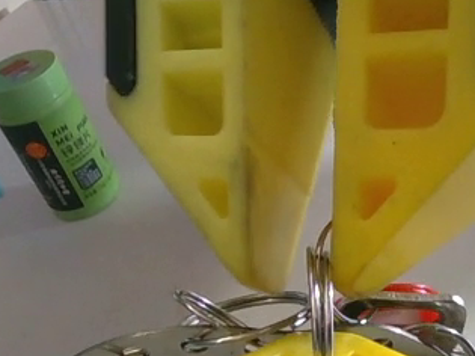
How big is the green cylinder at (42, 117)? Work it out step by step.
Physical size ≈ 11.4 cm
Endpoints: (8, 57), (96, 211)
Size in the image = √((96 - 8)² + (211 - 57)²) = 177 px
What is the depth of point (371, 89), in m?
0.081
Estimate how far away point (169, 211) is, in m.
0.394
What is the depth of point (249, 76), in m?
0.088
